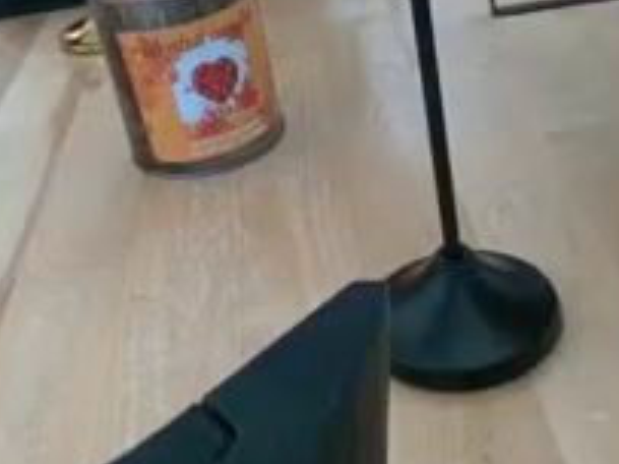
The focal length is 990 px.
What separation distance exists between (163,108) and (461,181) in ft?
0.458

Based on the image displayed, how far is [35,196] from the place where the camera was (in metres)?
0.483

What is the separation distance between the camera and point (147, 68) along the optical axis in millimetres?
441

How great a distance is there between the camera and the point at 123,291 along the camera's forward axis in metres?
0.401

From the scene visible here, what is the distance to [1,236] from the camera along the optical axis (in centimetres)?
45.4

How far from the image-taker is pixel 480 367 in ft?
1.019

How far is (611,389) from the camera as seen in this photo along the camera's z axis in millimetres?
303

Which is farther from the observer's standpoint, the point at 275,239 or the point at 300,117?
the point at 300,117

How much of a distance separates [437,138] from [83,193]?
22.8 centimetres

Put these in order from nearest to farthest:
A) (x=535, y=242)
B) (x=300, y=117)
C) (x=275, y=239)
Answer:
(x=535, y=242) → (x=275, y=239) → (x=300, y=117)

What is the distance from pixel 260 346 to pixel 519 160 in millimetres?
150

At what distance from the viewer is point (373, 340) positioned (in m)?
0.089

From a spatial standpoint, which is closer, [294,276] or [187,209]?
[294,276]

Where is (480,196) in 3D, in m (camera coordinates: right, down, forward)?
(0.073, -0.015, 0.411)

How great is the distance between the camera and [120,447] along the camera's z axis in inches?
12.85

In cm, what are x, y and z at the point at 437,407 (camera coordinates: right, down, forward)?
(4.2, 5.5, 31.3)

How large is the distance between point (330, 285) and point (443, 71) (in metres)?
0.191

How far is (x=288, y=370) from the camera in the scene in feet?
0.267

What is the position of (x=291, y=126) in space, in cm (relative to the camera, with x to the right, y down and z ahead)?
(-0.8, -5.4, 49.8)

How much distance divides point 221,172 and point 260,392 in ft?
1.298

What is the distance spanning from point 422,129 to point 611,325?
0.171m

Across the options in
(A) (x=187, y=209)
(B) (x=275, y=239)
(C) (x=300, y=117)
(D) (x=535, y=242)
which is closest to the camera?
(D) (x=535, y=242)
